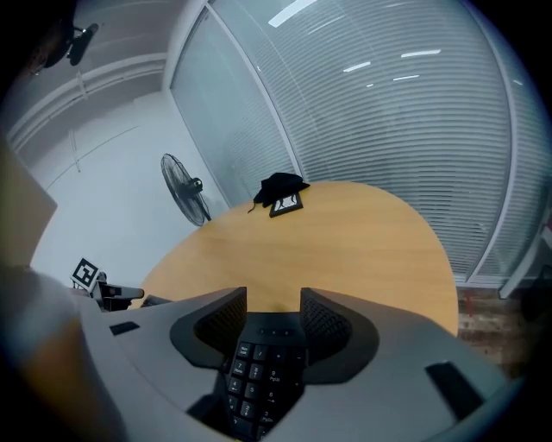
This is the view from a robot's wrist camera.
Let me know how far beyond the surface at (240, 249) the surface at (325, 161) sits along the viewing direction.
around 12.1 inches
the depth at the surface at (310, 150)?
around 24.4 inches
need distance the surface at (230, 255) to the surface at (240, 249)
around 1.1 inches
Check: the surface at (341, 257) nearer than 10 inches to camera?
yes
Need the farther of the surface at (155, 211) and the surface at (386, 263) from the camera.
the surface at (155, 211)
